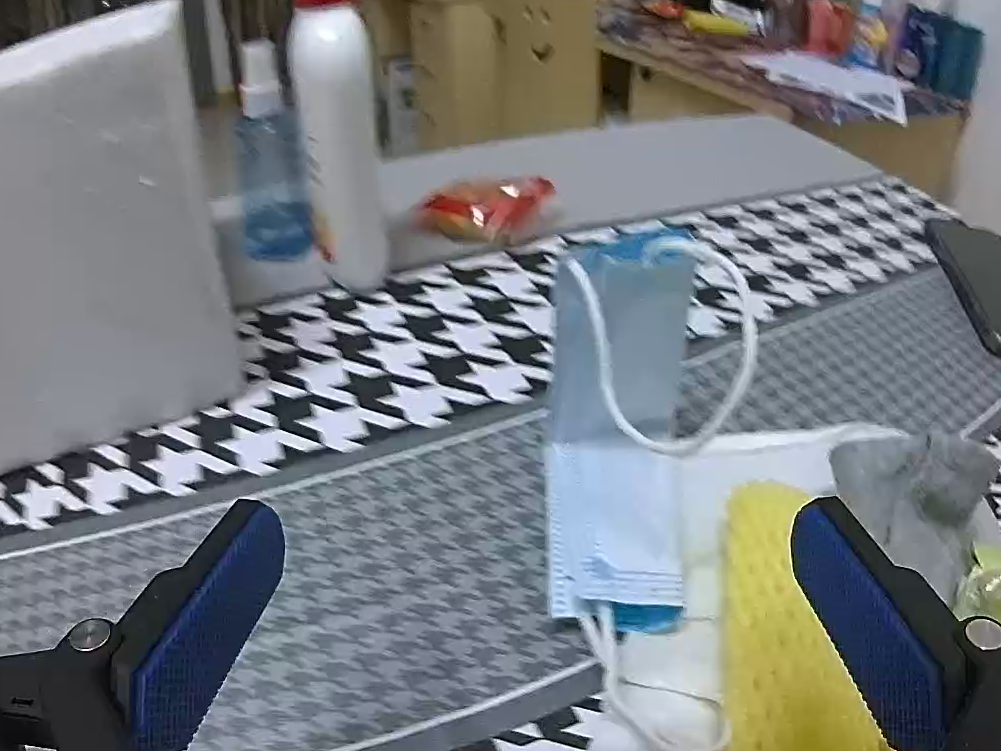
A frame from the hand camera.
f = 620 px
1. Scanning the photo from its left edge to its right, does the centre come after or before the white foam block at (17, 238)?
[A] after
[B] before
A
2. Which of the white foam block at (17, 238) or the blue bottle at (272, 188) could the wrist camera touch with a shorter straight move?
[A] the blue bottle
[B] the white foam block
B
